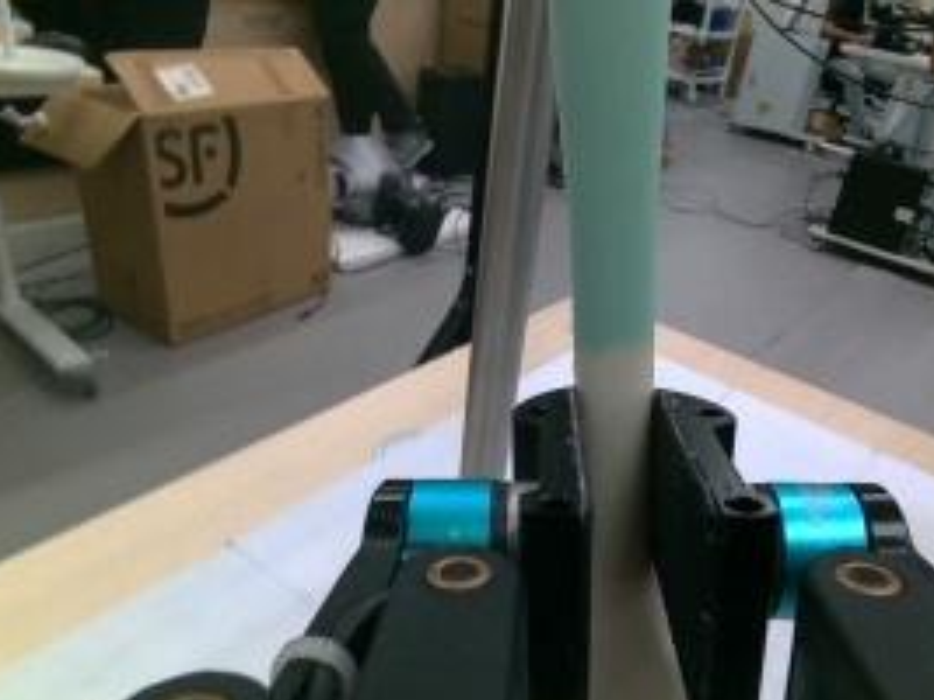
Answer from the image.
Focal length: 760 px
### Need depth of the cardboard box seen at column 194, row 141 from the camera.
About 1.632 meters.

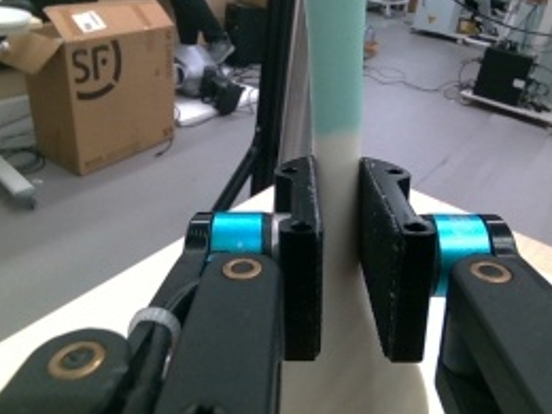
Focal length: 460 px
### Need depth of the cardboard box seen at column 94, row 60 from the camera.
About 1.683 meters.

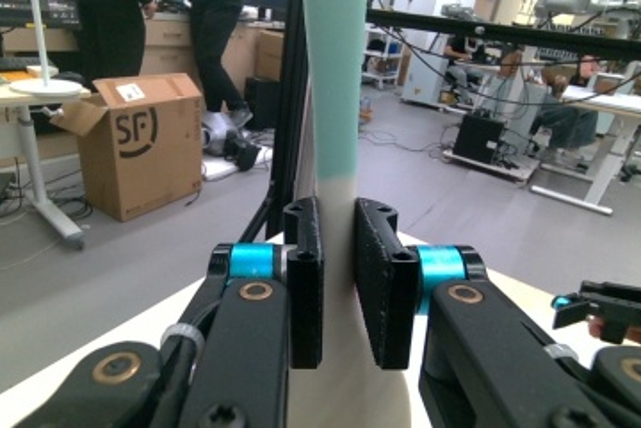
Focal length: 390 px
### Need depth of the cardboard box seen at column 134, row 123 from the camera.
About 1.676 meters.

